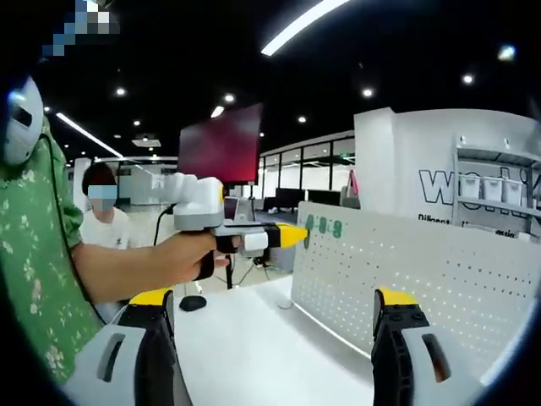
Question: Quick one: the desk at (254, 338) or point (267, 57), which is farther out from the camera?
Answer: point (267, 57)

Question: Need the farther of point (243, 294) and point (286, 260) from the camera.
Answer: point (286, 260)

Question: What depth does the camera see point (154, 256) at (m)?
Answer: 0.19 metres

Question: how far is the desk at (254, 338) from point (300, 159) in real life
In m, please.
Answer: 4.85 metres

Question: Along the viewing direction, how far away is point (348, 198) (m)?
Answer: 2.62 metres

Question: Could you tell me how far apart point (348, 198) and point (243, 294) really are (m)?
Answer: 2.42 metres

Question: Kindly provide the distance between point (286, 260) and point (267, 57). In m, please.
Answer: 2.90 metres

